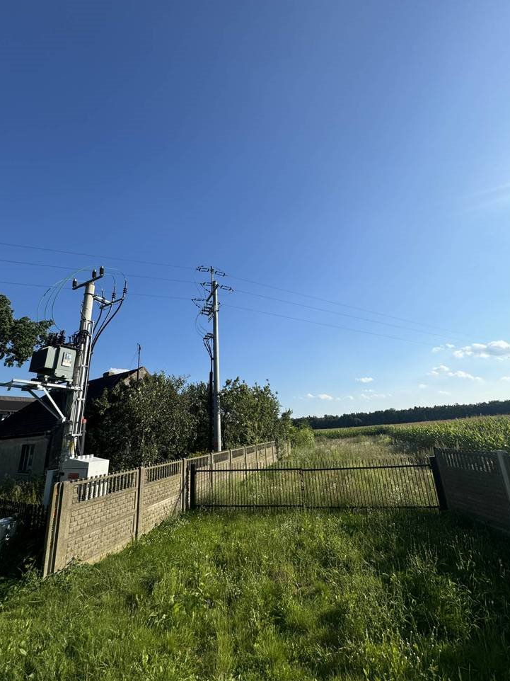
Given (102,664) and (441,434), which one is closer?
(102,664)

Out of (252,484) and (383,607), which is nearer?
(383,607)

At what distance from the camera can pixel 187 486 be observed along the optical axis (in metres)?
10.8

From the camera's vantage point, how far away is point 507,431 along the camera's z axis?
58.1 feet

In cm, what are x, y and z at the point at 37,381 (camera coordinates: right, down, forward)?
(-704, 138, 1028)

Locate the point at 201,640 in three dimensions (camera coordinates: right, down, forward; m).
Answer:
(-0.71, 3.97, 4.08)

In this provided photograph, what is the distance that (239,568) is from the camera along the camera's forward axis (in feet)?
19.4

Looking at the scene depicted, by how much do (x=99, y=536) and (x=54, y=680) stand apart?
3.72m

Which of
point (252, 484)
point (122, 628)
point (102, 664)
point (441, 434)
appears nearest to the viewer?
point (102, 664)

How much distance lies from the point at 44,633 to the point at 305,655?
11.2 feet

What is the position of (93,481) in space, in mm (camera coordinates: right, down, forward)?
(-3514, 3107, 6870)

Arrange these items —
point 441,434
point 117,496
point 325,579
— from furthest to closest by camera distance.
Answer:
point 441,434
point 117,496
point 325,579

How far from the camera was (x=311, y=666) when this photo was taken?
3571 mm

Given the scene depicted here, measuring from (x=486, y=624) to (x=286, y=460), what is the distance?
18.8 metres

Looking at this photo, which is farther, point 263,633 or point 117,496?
point 117,496

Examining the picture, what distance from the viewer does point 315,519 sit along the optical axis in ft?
27.7

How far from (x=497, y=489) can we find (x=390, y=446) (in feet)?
75.8

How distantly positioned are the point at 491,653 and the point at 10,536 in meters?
8.44

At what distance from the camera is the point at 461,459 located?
8.20m

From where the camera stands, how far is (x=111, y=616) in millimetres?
4502

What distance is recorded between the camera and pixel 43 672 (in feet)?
11.3

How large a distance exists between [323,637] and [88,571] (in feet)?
14.8

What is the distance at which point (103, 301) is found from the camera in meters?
13.3
